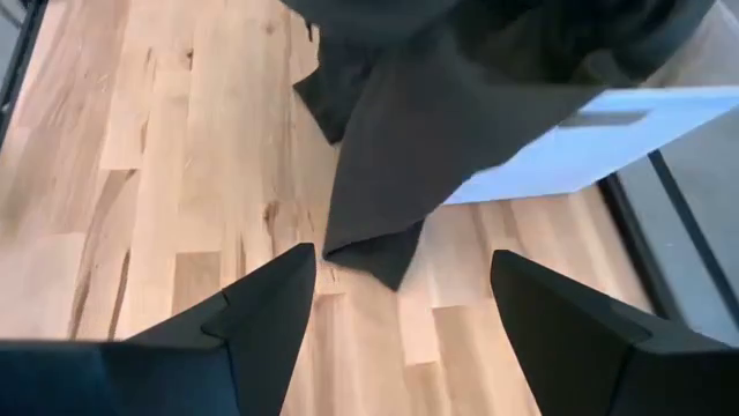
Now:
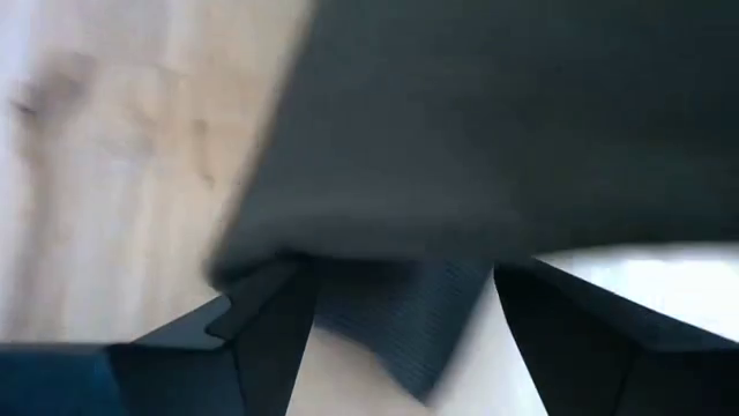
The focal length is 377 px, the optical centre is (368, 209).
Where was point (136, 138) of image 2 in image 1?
[297, 227]
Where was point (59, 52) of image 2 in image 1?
[275, 208]
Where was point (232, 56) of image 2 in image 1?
[318, 197]
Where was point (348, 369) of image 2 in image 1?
[367, 289]
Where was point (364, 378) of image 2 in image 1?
[373, 291]
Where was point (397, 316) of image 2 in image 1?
[380, 269]
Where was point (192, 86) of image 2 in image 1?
[308, 209]
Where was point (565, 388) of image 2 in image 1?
on the gripper
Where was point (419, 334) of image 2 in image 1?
[389, 275]
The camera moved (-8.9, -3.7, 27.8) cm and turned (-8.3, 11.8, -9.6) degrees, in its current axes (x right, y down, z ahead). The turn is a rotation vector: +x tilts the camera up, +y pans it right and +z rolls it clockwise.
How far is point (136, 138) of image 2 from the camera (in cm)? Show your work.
In image 1: (297, 227)
Lens distortion: small
With the camera's turn undone = (297, 227) rotated by (8.3, -11.8, 9.6) degrees = (214, 152)
Parallax in x = 214 - 136 = 78 px
Pixels from centre = 214 - 368 = -154 px
Depth = (focal length * move right - pixels from centre * move ahead) / parallax = (377 * (-8.9) - (-154) * 27.8) / 78 = (-3355.3 - (-4281.2)) / 78 = 925.9 / 78 = 11.9 cm
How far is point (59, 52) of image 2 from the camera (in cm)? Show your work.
In image 1: (275, 208)
Lens distortion: small
With the camera's turn undone = (275, 208) rotated by (8.3, -11.8, 9.6) degrees = (192, 127)
Parallax in x = 192 - 59 = 133 px
Pixels from centre = 192 - 368 = -176 px
Depth = (focal length * move right - pixels from centre * move ahead) / parallax = (377 * (-8.9) - (-176) * 27.8) / 133 = (-3355.3 - (-4892.8)) / 133 = 1537.5 / 133 = 11.6 cm
